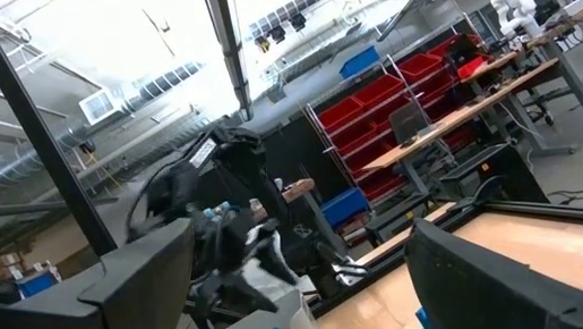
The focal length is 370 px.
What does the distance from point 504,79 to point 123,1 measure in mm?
3595

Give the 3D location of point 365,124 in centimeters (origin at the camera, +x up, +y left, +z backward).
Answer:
(49.2, -89.4, -455.7)

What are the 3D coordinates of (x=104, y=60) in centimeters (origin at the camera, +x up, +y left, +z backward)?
(103.0, 185.8, -351.4)

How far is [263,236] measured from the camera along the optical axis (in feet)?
1.906

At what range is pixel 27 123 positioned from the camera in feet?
2.436

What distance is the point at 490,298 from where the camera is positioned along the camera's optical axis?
0.073 meters

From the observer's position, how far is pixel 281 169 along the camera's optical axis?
4769mm

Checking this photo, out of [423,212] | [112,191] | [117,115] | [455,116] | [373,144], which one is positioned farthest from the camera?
[112,191]

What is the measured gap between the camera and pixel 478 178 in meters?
2.503

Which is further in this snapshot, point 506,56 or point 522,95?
point 522,95

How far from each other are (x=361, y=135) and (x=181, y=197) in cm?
415.3

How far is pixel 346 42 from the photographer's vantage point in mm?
5044

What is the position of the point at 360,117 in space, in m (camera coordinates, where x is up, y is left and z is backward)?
(0.566, -0.825, -4.481)

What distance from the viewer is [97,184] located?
15.437 feet

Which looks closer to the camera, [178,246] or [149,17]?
[178,246]

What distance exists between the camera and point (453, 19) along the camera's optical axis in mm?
5051

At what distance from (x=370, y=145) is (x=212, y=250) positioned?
13.358 feet

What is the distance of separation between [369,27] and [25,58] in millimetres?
4023

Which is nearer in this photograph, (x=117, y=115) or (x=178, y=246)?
(x=178, y=246)

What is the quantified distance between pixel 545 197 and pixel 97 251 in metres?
2.801

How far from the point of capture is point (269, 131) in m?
4.892

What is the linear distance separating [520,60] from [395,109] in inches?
54.45

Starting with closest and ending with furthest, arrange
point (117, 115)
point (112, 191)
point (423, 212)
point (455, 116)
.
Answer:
point (423, 212) < point (455, 116) < point (117, 115) < point (112, 191)
